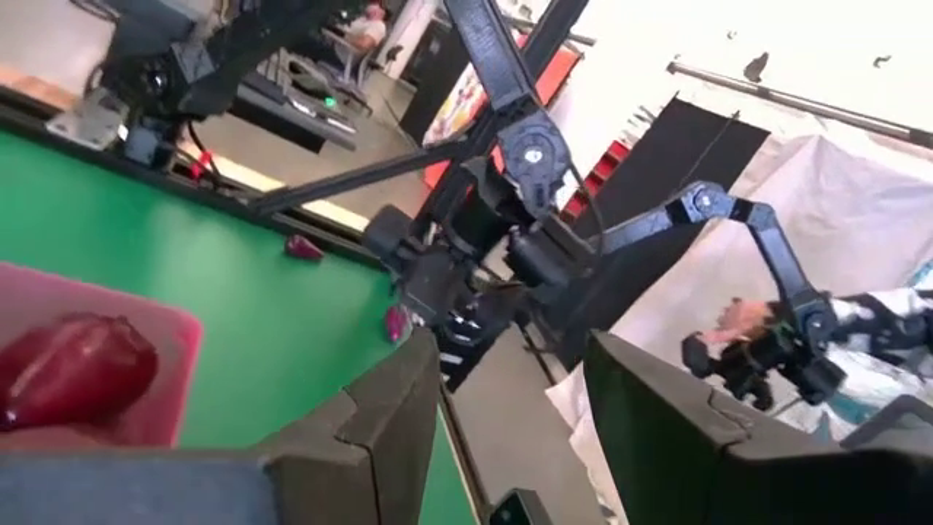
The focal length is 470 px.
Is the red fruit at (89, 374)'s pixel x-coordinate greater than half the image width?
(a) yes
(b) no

(b)

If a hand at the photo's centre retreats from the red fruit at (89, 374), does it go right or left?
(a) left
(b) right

(b)

